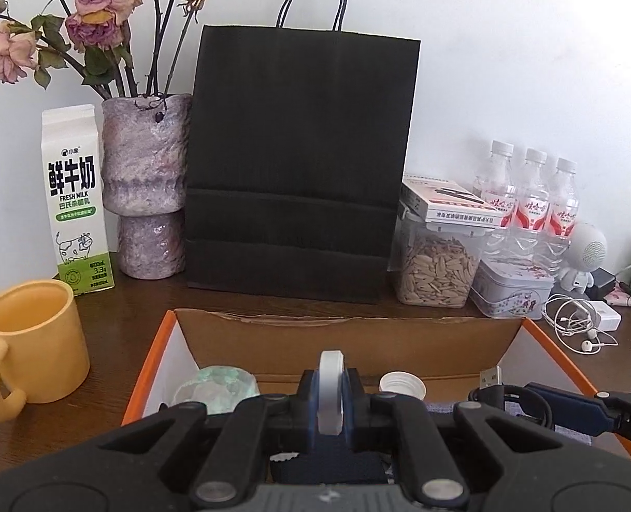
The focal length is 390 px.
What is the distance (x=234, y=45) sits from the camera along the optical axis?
0.395 m

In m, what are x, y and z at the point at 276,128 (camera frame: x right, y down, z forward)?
(-0.045, -0.147, 0.426)

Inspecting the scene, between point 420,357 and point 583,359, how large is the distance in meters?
0.252

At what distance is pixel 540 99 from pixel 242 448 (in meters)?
0.631

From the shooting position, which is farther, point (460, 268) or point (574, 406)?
point (460, 268)

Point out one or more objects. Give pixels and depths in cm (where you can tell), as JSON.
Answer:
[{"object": "white cap", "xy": [331, 395]}, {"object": "cardboard box", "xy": [347, 338], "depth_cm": 32.2}]

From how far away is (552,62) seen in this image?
1.550ft

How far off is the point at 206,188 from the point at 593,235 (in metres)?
0.589

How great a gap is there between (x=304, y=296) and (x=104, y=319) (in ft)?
0.818

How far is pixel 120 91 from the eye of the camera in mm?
389

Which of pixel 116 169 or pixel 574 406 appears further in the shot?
pixel 116 169

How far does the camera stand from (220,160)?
43.8cm

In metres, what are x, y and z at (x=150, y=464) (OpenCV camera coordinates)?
(-0.032, 0.038, 0.060)

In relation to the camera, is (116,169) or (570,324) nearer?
(116,169)

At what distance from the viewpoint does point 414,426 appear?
7.8 cm

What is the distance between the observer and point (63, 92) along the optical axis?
0.493 m

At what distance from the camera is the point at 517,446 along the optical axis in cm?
7.0

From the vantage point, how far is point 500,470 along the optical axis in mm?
57
